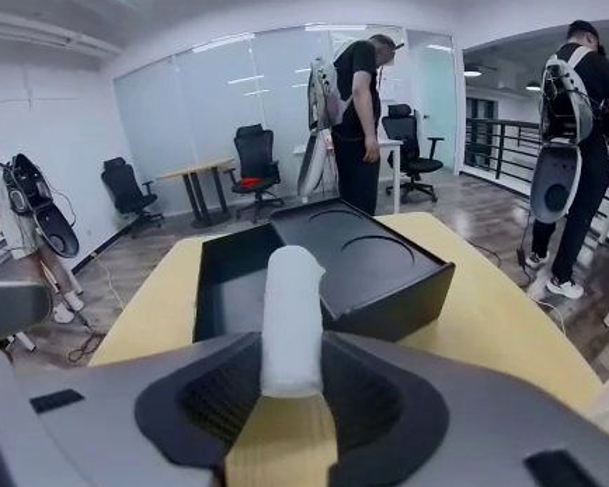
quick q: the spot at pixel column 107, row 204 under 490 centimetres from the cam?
Yes.
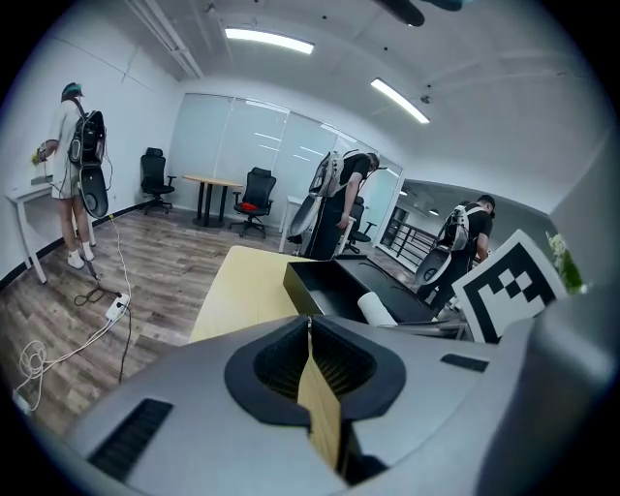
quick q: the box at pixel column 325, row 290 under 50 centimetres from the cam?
Yes.
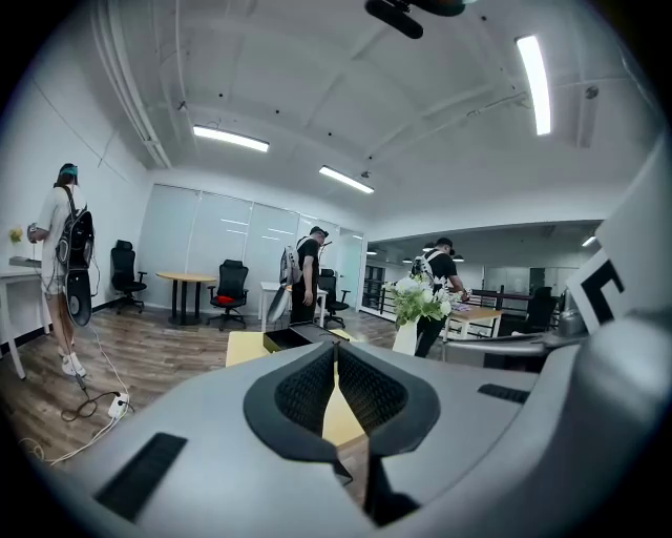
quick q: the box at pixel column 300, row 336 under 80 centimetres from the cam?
Yes.
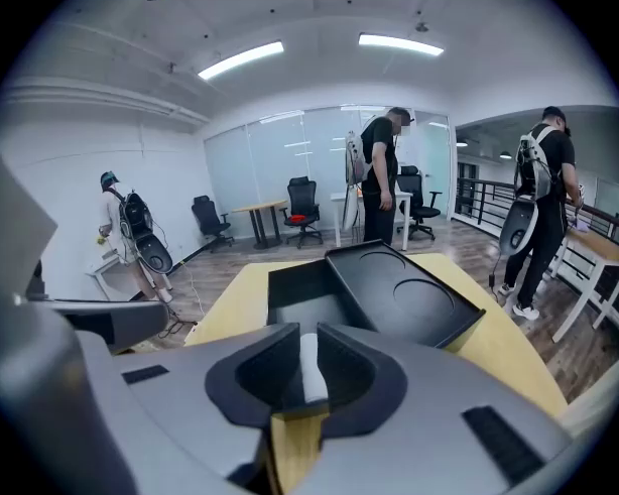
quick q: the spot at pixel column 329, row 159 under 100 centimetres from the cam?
No.
